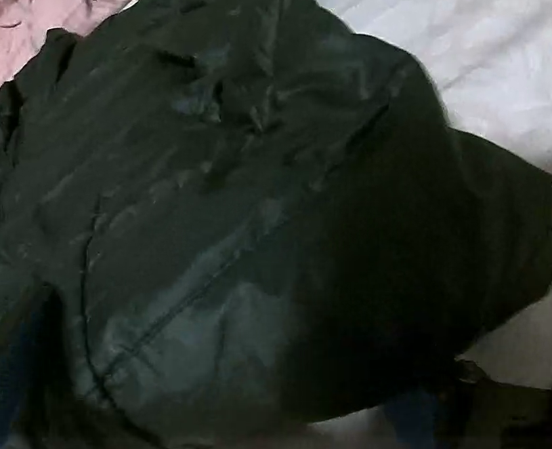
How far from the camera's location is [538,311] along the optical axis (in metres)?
0.092

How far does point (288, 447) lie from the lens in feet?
0.341

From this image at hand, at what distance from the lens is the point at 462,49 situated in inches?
5.86

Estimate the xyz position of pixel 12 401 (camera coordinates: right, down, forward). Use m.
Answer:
(-0.055, 0.041, 0.072)

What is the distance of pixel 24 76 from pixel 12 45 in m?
0.147

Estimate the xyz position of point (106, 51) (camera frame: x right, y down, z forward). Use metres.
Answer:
(-0.141, -0.145, 0.310)

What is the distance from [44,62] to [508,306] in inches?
17.48

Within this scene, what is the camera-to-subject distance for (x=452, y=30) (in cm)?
15.8

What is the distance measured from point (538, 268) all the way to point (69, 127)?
293 mm

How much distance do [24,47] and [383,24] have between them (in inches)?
18.89

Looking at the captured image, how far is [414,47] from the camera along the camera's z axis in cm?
16.3

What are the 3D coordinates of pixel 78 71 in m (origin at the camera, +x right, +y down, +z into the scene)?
(-0.174, -0.135, 0.323)

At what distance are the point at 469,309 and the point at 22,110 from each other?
431 mm

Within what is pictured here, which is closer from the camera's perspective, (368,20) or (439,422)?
(439,422)

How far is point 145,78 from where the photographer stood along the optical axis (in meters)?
0.243

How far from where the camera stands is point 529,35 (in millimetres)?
133

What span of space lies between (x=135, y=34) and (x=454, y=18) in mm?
237

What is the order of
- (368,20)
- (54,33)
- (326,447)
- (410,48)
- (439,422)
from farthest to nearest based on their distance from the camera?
(54,33) > (368,20) > (410,48) > (326,447) > (439,422)

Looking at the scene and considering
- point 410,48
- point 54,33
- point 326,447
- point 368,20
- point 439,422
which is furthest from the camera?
point 54,33

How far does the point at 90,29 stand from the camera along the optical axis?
0.405m

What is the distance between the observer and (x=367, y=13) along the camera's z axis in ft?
0.630

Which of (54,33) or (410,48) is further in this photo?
(54,33)

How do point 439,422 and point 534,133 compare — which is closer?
point 439,422
